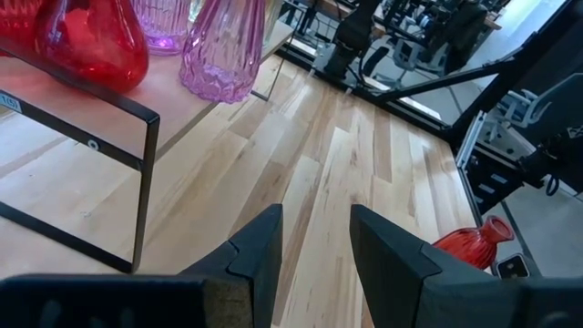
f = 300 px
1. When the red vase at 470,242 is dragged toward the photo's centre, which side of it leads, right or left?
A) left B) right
A
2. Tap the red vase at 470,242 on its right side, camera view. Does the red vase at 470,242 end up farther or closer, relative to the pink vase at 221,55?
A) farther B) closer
B
